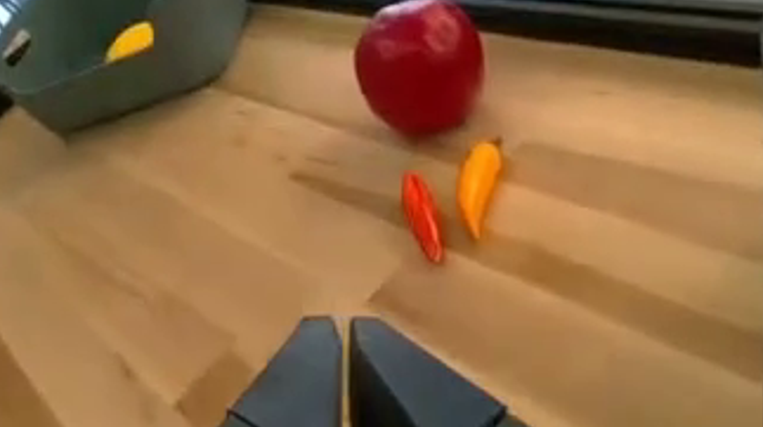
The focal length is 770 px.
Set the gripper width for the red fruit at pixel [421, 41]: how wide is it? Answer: roughly 61 millimeters
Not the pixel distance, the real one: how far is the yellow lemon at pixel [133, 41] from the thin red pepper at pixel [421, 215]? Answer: roughly 306 millimeters
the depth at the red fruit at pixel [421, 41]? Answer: roughly 372 millimeters
